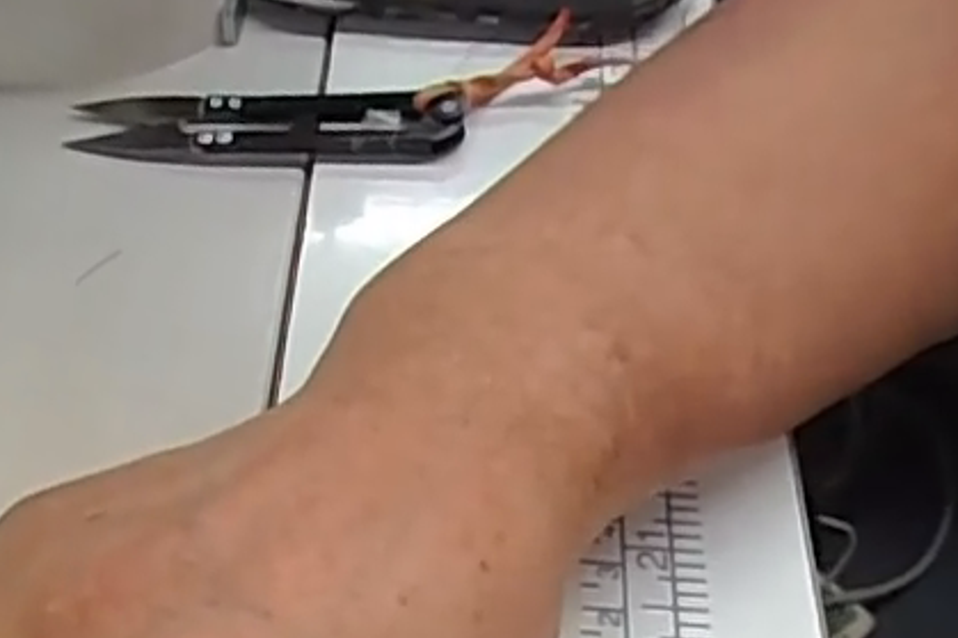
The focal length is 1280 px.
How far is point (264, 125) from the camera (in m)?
0.326
